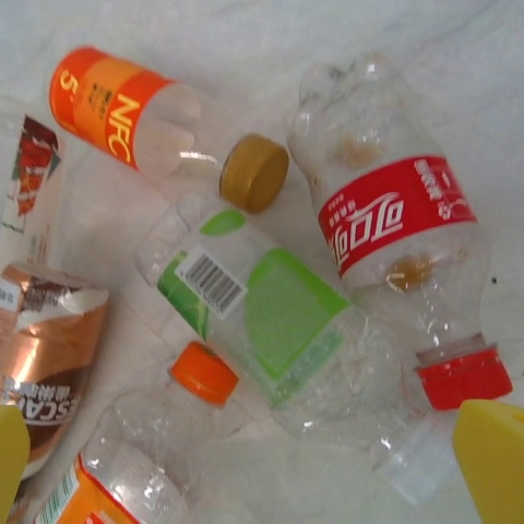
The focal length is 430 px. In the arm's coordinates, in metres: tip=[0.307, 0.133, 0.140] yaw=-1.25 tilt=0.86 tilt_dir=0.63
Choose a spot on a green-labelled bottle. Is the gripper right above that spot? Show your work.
Green-labelled bottle: at (270, 311)
Going straight down, the gripper lands at: (308, 421)
Error right in the image ≈ -0.010 m
Error up in the image ≈ 0.041 m
Image right, in the arm's axes = (cos(yaw), sin(yaw)) = (cos(-1.25), sin(-1.25)) = (0.315, -0.949)
Image up, in the arm's axes = (-sin(yaw), cos(yaw)) = (0.949, 0.315)
Move = error right × image right + error up × image up = -0.010 × (0.315, -0.949) + 0.041 × (0.949, 0.315) = (0.036, 0.022) m
Goal = tip + move = (0.307, 0.133) + (0.036, 0.022) = (0.343, 0.155) m
Length of the move = √(0.036² + 0.022²) = 0.042 m
Lined up (within 0.02 m)? 0.042 ≥ 0.02, so no
